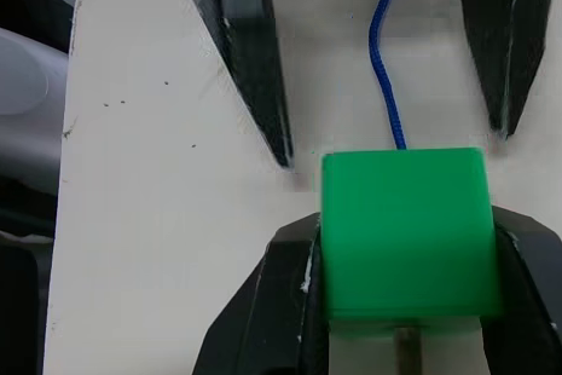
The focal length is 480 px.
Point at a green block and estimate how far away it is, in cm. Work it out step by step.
Position in the image: (407, 231)
Opposite edges: (321, 238), (493, 232)
Span in the image = sqrt((493 - 321)**2 + (238 - 232)**2) = 172 px
Physical span ~ 2.8 cm
Depth = focal length * physical span / span in the image = 480 * 2.8 / 172 = 7.8 cm
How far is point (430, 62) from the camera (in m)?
0.119
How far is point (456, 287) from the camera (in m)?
0.073
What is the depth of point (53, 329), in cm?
9.7
